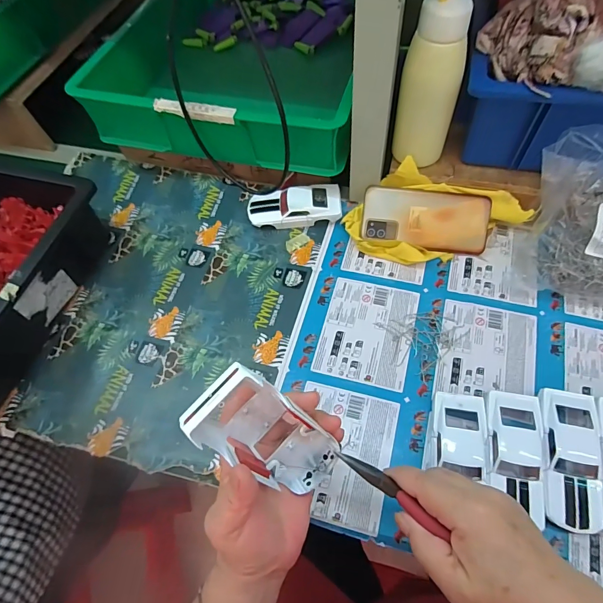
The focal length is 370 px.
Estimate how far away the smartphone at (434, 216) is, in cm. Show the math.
Edges: (362, 214), (488, 227)
Physical size across the line of sight ≈ 16.9 cm
Size in the image = sqrt((488 - 362)^2 + (227 - 214)^2) = 127 px
Depth = focal length * physical size / size in the image = 370 * 16.9 / 127 = 49.2 cm
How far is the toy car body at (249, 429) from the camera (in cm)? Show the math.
Edges: (203, 391), (319, 485)
Physical size across the line of sight ≈ 10.6 cm
Size in the image = sqrt((319 - 203)^2 + (485 - 391)^2) = 149 px
Depth = focal length * physical size / size in the image = 370 * 10.6 / 149 = 26.3 cm
